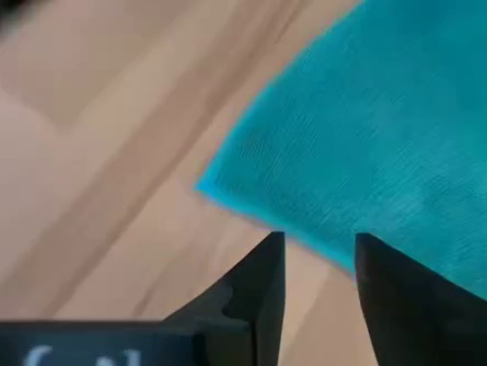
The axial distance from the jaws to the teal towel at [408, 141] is 11.8 centimetres.
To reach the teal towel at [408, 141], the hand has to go right.
